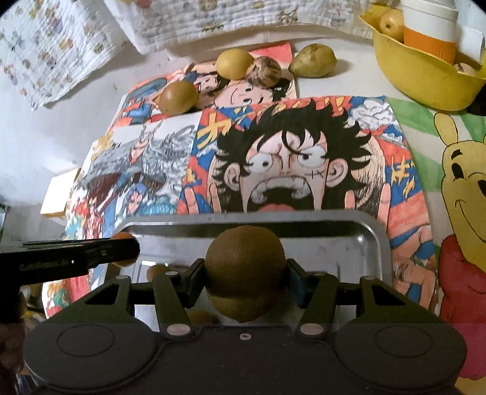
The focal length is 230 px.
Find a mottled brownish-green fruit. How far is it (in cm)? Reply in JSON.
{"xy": [245, 263], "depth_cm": 11.6}
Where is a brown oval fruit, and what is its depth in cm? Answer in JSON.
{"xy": [179, 96], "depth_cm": 29.6}
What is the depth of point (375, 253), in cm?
16.5
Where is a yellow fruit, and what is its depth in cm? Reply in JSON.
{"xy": [233, 63], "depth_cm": 30.1}
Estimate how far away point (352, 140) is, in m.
0.227
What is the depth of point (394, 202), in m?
0.179
